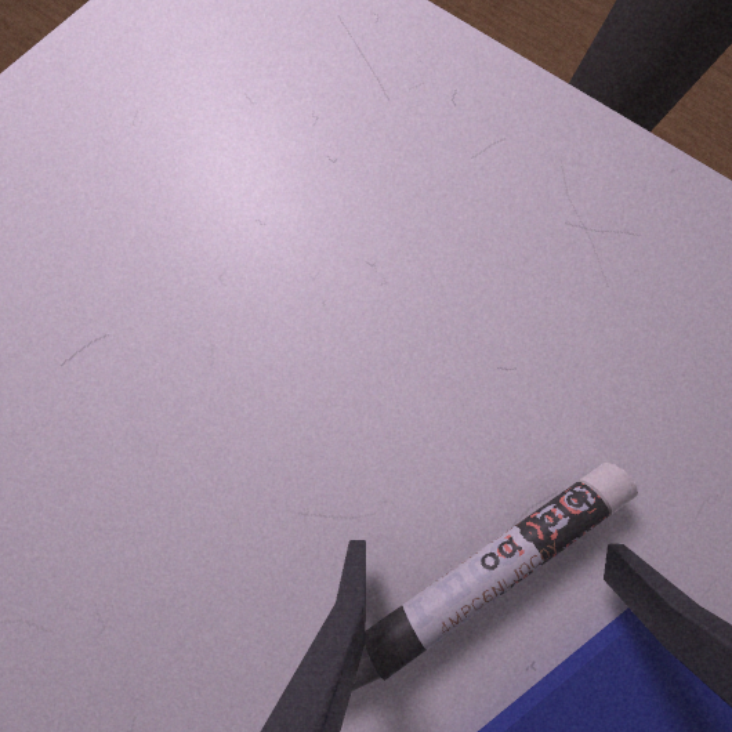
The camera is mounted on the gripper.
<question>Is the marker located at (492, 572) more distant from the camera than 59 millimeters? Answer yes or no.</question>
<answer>yes</answer>
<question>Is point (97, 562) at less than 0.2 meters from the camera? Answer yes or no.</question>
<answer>yes</answer>
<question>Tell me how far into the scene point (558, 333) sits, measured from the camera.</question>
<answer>13.2 centimeters</answer>
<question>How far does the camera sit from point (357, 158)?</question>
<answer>14.6 centimeters</answer>
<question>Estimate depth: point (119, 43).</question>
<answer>15.6 centimeters</answer>
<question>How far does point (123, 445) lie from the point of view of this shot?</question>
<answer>12.1 centimeters</answer>
